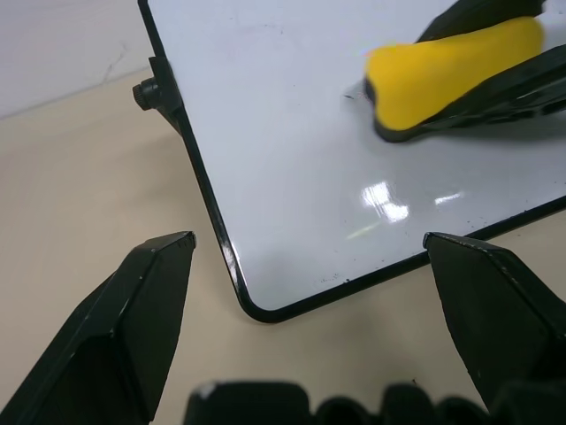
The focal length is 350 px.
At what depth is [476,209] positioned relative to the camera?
147 mm

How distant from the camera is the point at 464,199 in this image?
14.9 centimetres

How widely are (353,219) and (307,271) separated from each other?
3.0 cm

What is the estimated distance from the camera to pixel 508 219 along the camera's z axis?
0.475ft

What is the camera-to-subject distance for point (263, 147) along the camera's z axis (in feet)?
0.537

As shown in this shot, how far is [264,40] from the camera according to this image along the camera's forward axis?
7.06 inches

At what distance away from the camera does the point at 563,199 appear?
5.70 inches

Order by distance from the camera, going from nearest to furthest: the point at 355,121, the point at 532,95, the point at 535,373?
1. the point at 535,373
2. the point at 532,95
3. the point at 355,121

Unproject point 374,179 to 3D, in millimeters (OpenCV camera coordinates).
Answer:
(41, -16, 155)

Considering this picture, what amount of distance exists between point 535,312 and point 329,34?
16.2cm

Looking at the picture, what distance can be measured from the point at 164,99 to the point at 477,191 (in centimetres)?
15.2

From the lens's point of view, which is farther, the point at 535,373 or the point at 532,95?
the point at 532,95

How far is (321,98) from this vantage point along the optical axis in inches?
6.60

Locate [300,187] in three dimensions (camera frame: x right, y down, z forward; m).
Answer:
(0.008, -0.012, 0.157)

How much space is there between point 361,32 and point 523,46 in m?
0.073

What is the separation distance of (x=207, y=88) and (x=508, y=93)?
13.2 cm

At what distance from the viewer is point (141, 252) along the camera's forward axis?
0.076 m

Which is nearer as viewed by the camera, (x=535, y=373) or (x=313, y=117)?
(x=535, y=373)

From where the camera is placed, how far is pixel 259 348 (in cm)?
14.2

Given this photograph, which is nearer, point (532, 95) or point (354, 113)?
point (532, 95)

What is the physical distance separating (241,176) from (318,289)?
62 millimetres

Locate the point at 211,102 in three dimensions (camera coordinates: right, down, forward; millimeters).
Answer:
(-35, -56, 172)

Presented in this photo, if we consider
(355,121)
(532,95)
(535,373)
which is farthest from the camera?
(355,121)
